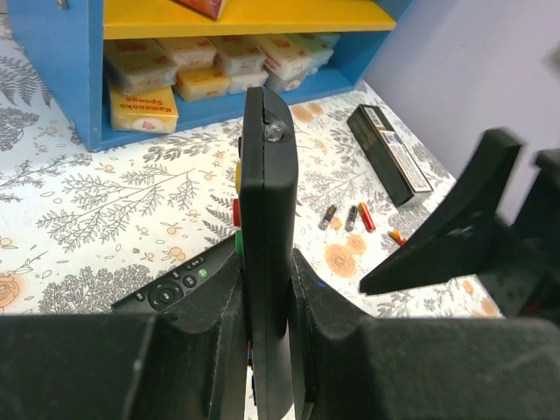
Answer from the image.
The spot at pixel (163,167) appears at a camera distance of 0.389 meters.
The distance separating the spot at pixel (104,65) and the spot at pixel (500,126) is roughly 0.635 meters.
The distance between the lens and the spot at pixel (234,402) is 0.074 meters.
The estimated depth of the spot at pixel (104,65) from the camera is 0.361 meters.
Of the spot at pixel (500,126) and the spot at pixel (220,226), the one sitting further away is the spot at pixel (500,126).
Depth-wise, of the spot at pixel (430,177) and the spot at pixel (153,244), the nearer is the spot at pixel (153,244).
